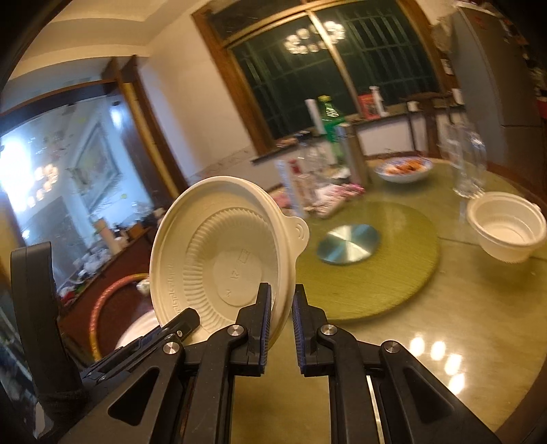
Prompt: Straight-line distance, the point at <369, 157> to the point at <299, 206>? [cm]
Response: About 60.6 cm, straight-line.

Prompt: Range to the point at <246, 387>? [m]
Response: Roughly 0.224 m.

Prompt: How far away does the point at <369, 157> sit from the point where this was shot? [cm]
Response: Roughly 89.2 cm.

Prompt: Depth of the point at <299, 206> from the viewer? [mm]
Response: Approximately 523 mm.

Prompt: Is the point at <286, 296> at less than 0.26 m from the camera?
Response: Yes.

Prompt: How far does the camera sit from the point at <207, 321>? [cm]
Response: 17.2 cm.

